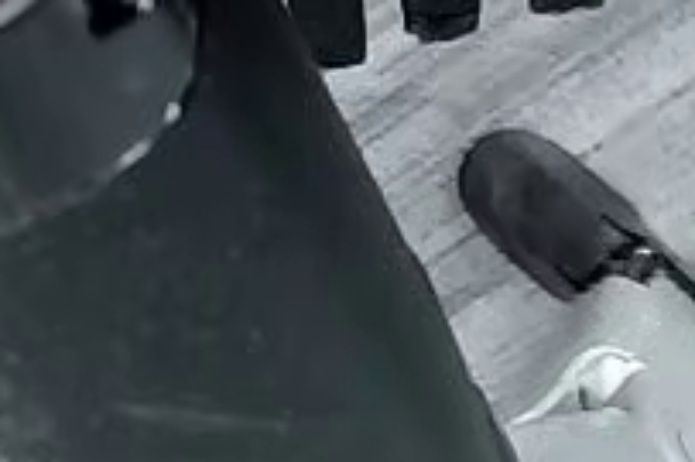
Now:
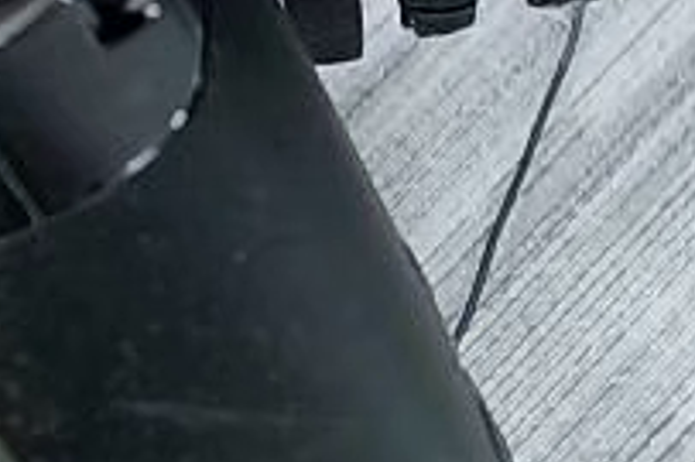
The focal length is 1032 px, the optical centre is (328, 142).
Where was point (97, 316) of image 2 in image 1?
on the gripper
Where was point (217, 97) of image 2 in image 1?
on the gripper
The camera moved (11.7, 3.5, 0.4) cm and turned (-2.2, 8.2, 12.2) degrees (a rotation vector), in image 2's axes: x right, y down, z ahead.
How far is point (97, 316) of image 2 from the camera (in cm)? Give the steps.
Same point in image 1: it moves with the camera, so can't triangulate
Estimated depth ≈ 6.7 cm
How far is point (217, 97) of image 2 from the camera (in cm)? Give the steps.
Same point in image 1: it moves with the camera, so can't triangulate
Estimated depth ≈ 6.4 cm
